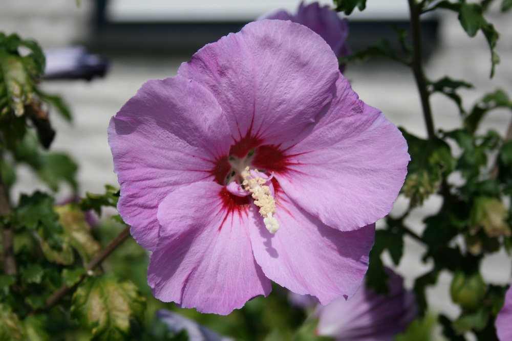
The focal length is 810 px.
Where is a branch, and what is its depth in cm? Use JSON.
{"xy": [88, 267], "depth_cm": 28.4}
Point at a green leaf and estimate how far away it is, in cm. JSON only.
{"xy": [426, 167], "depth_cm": 29.5}
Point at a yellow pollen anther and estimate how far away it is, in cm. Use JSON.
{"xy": [261, 198], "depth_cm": 26.3}
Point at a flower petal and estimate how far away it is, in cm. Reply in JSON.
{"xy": [164, 148], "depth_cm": 24.6}
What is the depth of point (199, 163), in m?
0.26
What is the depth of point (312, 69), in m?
0.25
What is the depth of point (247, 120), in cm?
25.9
